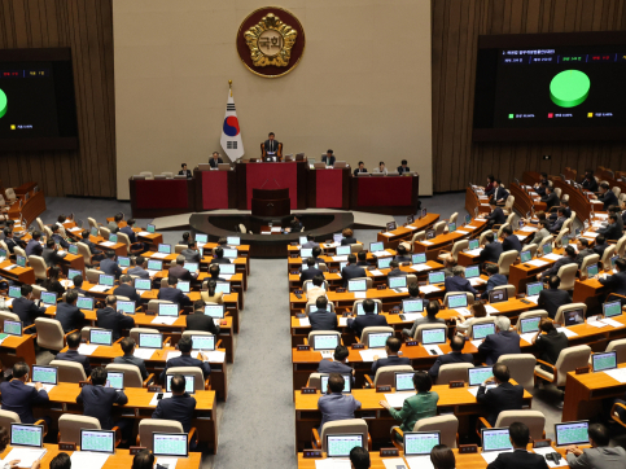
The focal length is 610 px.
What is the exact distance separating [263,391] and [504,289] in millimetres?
4010

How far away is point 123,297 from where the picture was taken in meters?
9.44

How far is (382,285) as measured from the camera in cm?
1046

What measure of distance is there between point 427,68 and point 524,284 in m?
10.3

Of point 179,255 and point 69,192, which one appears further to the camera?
point 69,192

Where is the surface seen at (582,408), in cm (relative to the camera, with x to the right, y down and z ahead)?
(308, 200, 718)

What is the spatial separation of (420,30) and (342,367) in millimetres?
14829

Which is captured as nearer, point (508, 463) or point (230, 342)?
point (508, 463)

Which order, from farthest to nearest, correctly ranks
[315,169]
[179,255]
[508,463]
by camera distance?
[315,169]
[179,255]
[508,463]

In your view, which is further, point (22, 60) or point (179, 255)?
point (22, 60)

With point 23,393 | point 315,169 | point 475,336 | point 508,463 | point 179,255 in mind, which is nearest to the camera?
point 508,463

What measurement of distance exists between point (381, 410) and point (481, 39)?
15.7m

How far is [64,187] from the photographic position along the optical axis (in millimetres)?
20972

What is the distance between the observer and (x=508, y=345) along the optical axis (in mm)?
7563

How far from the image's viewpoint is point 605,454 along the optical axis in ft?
17.4

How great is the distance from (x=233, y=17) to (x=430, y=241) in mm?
10108

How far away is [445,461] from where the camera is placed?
15.8ft

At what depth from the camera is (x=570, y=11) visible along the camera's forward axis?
19594 millimetres

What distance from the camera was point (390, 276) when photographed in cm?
1050

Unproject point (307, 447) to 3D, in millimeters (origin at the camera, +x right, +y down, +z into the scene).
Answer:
(-62, 2429, 6944)

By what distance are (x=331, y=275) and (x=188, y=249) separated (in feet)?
9.69

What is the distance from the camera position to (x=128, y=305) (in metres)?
9.17

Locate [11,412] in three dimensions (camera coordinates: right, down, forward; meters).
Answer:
(-3.02, 1.78, 5.91)
